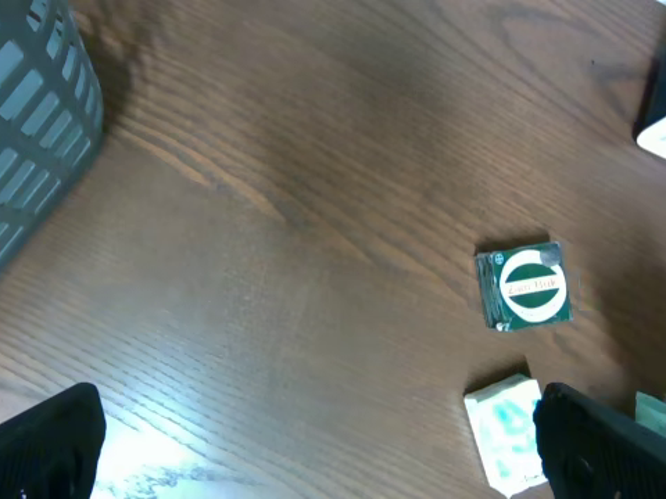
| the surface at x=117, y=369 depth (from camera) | 31.5 cm |
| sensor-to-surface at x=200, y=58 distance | 35.2 cm |
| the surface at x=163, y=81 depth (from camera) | 34.5 cm |
